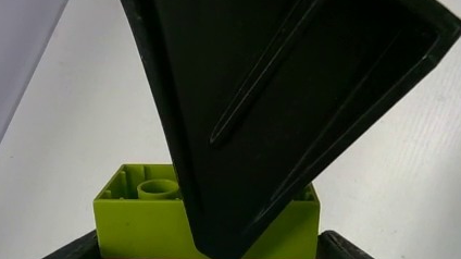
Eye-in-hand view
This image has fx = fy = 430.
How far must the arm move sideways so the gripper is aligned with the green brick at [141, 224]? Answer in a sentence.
I'd say 19 mm left.
